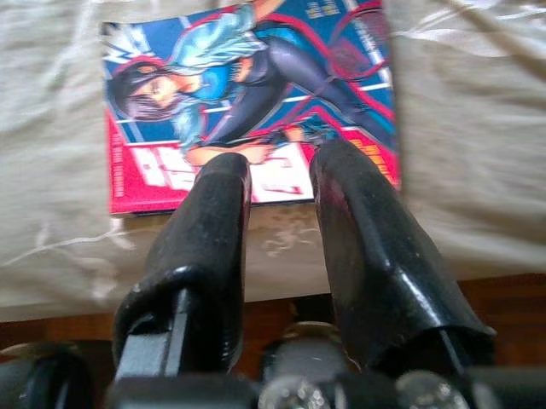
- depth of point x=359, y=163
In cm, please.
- ~8 centimeters.
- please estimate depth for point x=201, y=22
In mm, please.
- ~225 millimeters.
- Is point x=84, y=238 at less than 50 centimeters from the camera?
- Yes.
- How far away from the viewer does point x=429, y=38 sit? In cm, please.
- ~20 centimeters.
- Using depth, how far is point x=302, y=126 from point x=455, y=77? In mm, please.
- ~95 millimeters.
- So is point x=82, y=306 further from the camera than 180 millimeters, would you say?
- Yes.
